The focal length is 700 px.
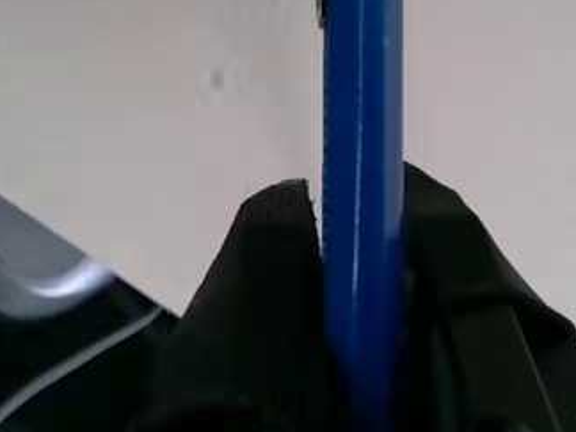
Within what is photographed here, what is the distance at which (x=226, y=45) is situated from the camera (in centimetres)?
17.1

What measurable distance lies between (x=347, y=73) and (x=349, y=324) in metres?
0.02

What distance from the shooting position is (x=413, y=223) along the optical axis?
0.07 meters

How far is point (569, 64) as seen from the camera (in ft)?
0.51

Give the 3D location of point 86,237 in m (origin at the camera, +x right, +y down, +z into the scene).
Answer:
(-0.063, 0.006, 0.221)

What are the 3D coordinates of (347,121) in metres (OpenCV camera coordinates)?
(0.006, -0.009, 0.066)

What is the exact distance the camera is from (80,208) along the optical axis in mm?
215

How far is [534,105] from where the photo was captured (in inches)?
6.42

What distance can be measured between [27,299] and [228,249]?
1.077ft

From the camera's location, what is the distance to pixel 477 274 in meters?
0.07

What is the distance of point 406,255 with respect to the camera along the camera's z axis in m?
0.07

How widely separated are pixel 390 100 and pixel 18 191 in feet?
0.57

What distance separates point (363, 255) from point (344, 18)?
0.074 ft

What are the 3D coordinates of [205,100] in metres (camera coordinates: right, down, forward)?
(-0.022, -0.030, 0.183)

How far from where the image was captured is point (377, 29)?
6.5 centimetres

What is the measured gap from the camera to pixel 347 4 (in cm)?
6.5
